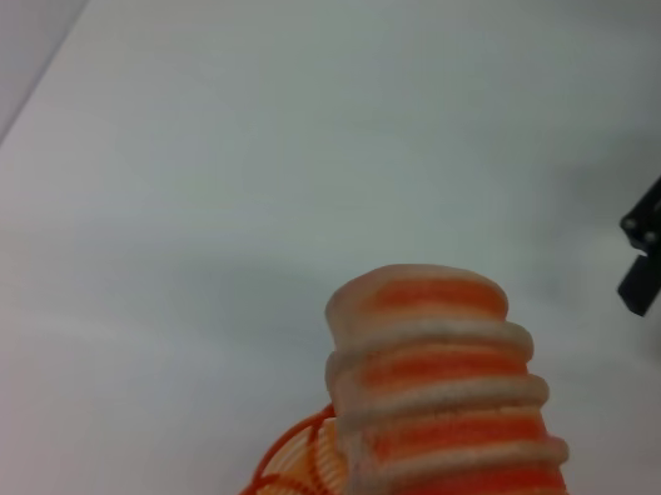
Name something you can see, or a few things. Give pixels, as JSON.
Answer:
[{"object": "bread", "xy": [447, 413]}]

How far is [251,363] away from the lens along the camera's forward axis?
397mm

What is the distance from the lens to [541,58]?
0.52 m

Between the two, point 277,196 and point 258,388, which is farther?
point 277,196

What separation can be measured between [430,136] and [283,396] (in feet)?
0.65

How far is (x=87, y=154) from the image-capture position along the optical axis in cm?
50.8

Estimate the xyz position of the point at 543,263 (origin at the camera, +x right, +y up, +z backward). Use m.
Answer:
(0.115, -0.009, -0.417)

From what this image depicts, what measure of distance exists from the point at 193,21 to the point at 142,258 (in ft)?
0.75

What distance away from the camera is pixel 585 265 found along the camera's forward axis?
0.41 metres

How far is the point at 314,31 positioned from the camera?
564 mm

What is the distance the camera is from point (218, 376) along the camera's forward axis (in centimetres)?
39.4

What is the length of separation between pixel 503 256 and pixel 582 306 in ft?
0.16

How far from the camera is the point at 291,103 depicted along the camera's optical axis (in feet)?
1.70

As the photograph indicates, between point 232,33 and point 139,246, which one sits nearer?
point 139,246

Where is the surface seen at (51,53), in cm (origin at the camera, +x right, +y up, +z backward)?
(-21.0, 14.7, -57.6)

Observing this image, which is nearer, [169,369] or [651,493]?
[651,493]

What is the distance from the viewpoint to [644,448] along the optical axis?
0.35 m

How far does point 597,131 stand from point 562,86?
4.5 cm
